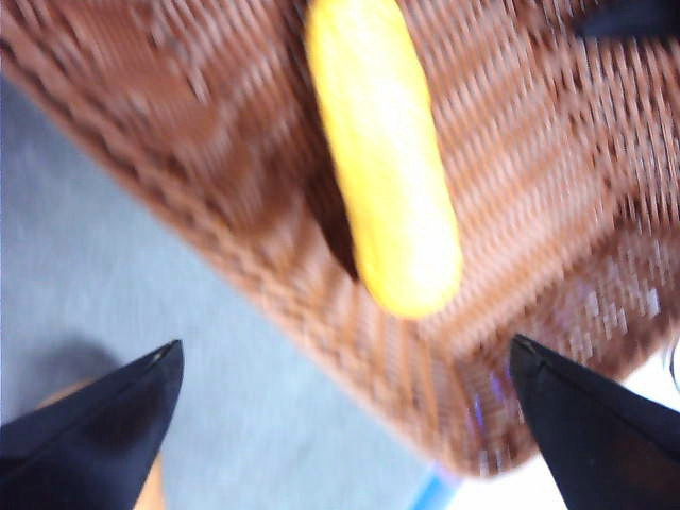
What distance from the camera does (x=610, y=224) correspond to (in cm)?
27.3

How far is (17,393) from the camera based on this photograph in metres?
0.25

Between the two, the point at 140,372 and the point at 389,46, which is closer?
the point at 140,372

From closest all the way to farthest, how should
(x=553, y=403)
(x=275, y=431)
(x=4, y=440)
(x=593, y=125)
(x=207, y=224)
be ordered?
1. (x=4, y=440)
2. (x=553, y=403)
3. (x=207, y=224)
4. (x=593, y=125)
5. (x=275, y=431)

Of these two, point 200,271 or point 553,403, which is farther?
point 200,271

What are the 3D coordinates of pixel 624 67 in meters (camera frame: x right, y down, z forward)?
(0.134, -0.092, 0.236)

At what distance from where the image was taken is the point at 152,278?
26.7cm

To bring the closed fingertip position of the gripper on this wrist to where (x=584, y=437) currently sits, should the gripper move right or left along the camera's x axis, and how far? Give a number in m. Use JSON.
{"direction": "right", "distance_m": 0.048}

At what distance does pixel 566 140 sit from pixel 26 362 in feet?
0.99

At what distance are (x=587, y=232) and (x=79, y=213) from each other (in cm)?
27.5

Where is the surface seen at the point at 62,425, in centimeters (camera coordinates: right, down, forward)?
(-5.1, 3.0, 8.7)

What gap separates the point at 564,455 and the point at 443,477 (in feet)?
0.80

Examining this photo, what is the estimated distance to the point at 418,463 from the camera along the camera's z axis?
0.32m

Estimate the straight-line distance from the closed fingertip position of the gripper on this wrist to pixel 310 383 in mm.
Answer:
172

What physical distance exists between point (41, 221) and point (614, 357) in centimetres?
29.5

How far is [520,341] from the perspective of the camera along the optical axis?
127mm

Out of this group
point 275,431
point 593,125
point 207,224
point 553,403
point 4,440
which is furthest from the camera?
point 275,431

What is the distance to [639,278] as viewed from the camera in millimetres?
252

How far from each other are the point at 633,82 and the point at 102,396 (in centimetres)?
26.1

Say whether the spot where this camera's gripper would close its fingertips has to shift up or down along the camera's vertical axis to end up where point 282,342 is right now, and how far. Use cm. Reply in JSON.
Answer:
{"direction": "down", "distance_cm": 2.6}

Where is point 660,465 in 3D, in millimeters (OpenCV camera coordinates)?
(50, 34, 77)

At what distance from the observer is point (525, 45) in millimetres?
237

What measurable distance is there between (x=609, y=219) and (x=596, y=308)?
5.3 centimetres

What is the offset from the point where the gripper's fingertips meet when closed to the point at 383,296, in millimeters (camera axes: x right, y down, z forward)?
(17, -7, 104)

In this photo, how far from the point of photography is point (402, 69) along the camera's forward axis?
212 millimetres

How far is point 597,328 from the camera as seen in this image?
24.8cm

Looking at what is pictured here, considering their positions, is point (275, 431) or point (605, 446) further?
point (275, 431)
